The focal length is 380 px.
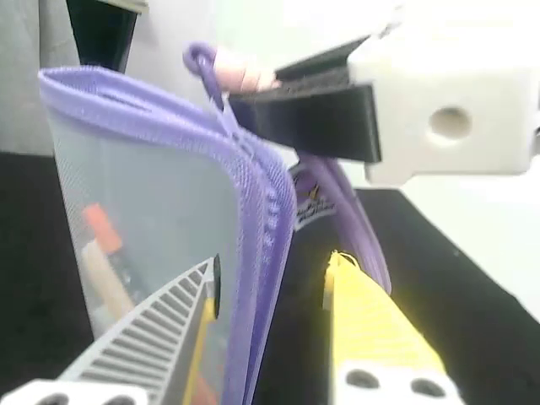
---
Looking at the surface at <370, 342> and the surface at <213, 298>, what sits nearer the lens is the surface at <370, 342>.
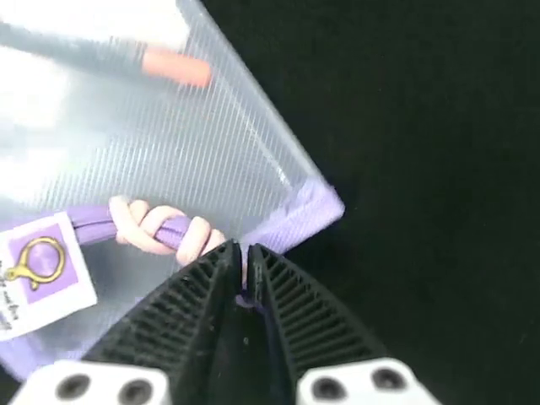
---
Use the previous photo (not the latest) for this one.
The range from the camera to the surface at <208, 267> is 4.9 inches.
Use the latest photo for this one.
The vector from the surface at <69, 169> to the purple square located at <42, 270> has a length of 1.8 inches.
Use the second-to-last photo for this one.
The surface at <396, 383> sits 2.9 inches from the camera.
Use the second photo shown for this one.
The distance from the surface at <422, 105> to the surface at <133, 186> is 5.3 inches.
